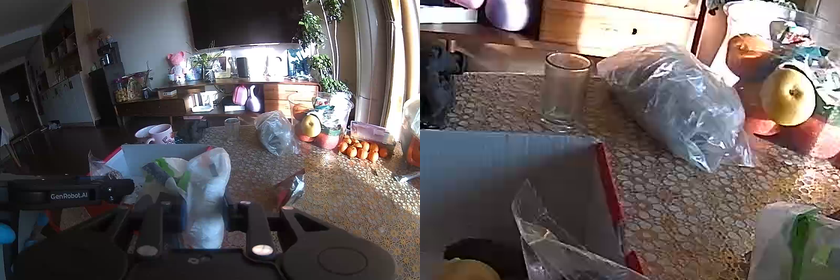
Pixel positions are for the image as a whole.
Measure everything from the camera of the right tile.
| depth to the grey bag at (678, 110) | 24.3 inches. |
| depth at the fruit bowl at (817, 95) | 26.1 inches. |
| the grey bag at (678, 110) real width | 4.2 inches. |
